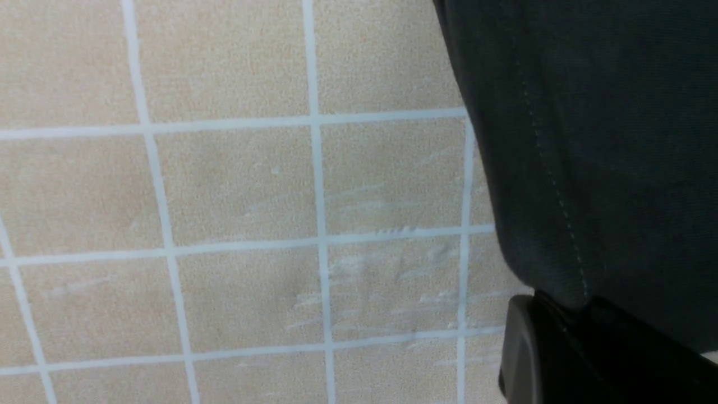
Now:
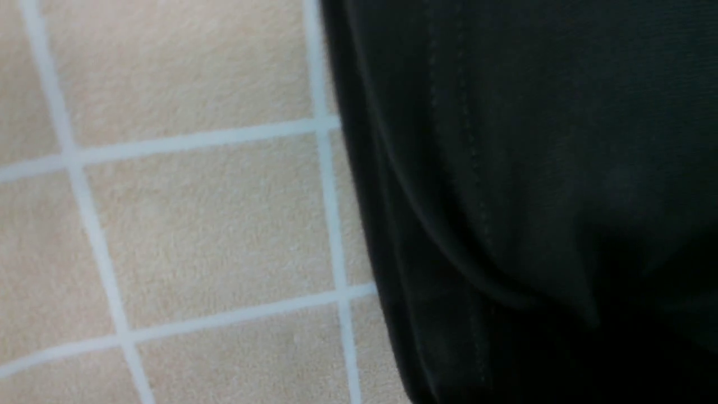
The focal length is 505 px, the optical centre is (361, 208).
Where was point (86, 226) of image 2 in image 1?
out of view
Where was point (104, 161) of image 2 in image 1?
out of view
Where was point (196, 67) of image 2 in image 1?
out of view
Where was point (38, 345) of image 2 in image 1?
out of view
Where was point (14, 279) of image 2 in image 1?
out of view
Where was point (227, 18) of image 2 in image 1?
out of view
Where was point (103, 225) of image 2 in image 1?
out of view
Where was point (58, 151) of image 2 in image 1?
out of view
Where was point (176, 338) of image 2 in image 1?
out of view
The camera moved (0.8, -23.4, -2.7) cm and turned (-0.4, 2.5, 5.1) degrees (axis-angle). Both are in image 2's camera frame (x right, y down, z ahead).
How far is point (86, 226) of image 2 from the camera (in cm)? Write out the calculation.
Match in image 1: out of view, so can't triangulate
Depth ≈ 9.8 cm
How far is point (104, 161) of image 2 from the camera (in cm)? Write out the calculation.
Match in image 1: out of view, so can't triangulate
Depth ≈ 9.4 cm
